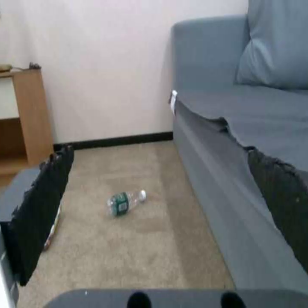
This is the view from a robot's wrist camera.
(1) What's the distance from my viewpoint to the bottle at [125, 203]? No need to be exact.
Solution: It's about 84 centimetres away.
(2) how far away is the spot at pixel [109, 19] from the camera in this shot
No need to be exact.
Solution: Maybe 129 centimetres.
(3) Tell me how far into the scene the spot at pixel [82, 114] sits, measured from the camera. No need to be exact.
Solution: The depth is 140 centimetres.
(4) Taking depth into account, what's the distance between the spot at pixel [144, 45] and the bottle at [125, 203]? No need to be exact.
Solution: It comes to 85 centimetres.
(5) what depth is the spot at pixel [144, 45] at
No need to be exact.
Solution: Maybe 135 centimetres.
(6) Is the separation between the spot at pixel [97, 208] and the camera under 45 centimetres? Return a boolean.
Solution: False
